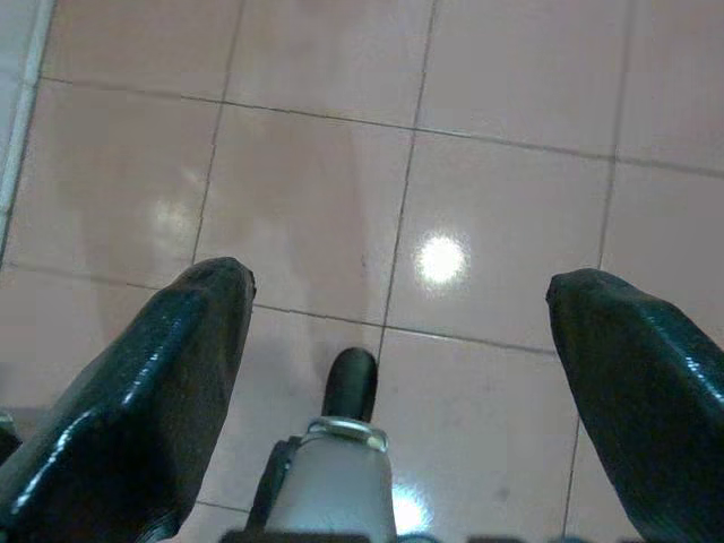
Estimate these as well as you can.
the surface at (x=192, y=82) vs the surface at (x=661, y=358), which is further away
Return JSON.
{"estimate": "surface at (x=192, y=82)"}
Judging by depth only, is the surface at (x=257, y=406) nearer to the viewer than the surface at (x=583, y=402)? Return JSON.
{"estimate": false}
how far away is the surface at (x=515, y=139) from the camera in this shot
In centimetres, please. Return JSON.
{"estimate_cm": 67.6}
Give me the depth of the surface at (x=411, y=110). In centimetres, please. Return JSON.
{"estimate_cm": 68.3}
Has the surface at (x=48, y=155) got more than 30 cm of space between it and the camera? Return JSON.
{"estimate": true}
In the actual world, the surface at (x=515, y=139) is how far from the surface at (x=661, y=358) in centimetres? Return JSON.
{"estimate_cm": 66.8}
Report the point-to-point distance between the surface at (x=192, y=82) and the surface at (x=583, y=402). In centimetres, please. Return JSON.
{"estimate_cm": 74.1}
